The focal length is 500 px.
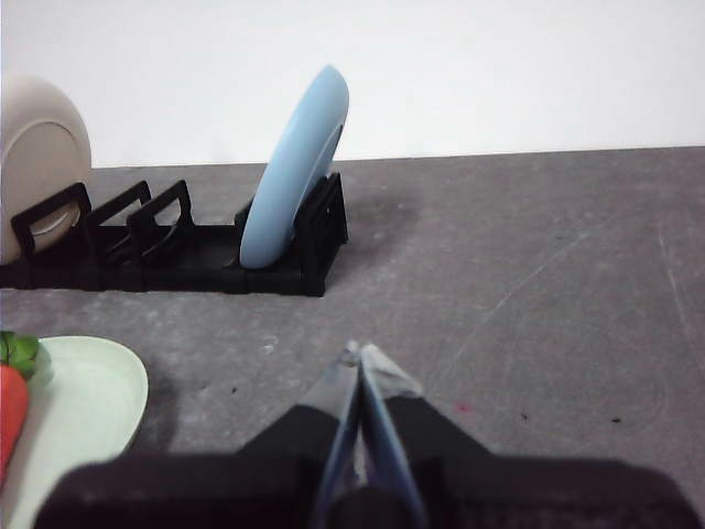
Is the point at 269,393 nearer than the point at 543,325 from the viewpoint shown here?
Yes

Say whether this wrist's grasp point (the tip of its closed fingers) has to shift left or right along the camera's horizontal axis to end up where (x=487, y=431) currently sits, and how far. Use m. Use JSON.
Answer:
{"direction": "right", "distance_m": 0.076}

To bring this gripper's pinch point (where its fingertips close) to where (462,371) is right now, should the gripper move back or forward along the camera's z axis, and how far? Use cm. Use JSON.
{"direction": "forward", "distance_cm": 21.3}

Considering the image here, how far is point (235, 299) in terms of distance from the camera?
18.09 inches

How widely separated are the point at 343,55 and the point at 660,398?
609mm

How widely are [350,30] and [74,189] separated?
0.423 meters

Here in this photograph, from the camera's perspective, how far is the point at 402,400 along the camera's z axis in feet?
0.323

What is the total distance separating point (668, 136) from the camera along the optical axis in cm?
70.5

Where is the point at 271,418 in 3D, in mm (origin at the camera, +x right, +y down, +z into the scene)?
(-59, 102, 327)

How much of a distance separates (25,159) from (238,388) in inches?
12.63

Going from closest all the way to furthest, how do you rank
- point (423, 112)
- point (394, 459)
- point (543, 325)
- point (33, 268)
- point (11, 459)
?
point (394, 459) < point (11, 459) < point (543, 325) < point (33, 268) < point (423, 112)

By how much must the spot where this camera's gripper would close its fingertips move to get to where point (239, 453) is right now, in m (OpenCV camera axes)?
(-0.019, 0.004, -0.056)

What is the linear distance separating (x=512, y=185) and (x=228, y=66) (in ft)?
1.512

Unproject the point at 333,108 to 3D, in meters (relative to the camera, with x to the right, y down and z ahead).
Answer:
(-0.022, -0.122, 0.393)

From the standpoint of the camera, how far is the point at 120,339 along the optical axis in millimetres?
420

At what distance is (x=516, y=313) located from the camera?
399 millimetres

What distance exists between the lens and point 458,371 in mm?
347

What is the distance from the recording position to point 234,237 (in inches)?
21.74

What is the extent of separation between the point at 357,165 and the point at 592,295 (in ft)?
1.469

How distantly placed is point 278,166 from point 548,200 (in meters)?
0.354

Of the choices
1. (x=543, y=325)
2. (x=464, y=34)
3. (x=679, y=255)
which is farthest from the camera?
(x=464, y=34)

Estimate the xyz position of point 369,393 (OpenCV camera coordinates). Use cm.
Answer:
(0.2, 2.8, 10.5)

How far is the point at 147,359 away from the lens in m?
0.393

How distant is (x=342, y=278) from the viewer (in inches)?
18.71

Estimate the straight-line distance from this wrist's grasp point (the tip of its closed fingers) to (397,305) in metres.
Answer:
0.294

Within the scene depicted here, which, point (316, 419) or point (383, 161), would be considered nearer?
point (316, 419)

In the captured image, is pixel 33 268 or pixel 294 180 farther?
pixel 33 268
